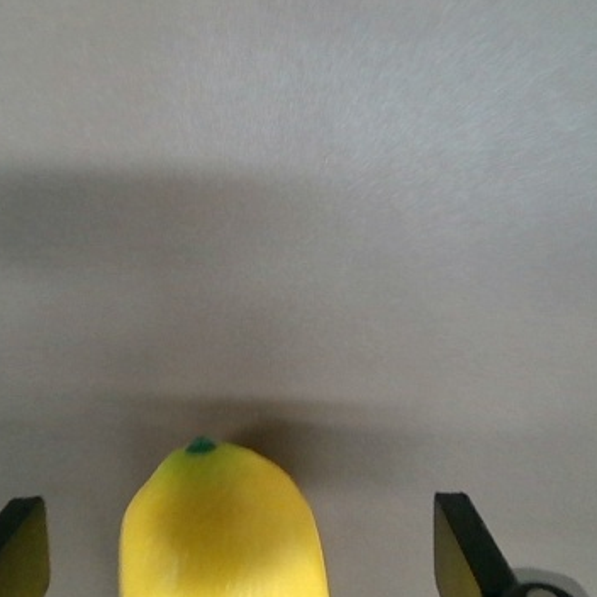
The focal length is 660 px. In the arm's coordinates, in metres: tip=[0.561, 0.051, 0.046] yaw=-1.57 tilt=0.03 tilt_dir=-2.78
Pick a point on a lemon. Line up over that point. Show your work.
Lemon: at (224, 587)
Spot straight below the gripper: (243, 473)
Error right in the image ≈ -0.004 m
Error up in the image ≈ -0.021 m
Image right, in the arm's axes = (cos(yaw), sin(yaw)) = (cos(-1.57), sin(-1.57)) = (0.001, -1.000)
Image up, in the arm's axes = (-sin(yaw), cos(yaw)) = (1.000, 0.001)
Move = error right · image right + error up · image up = -0.004 · (0.001, -1.000) + (-0.021) · (1.000, 0.001) = (-0.021, 0.004) m
Target = tip + move = (0.561, 0.051) + (-0.021, 0.004) = (0.540, 0.055) m
Distance to move = √((-0.021)² + 0.004²) = 0.021 m
Lined up to begin with (within 0.02 m)? 0.021 ≥ 0.02, so no
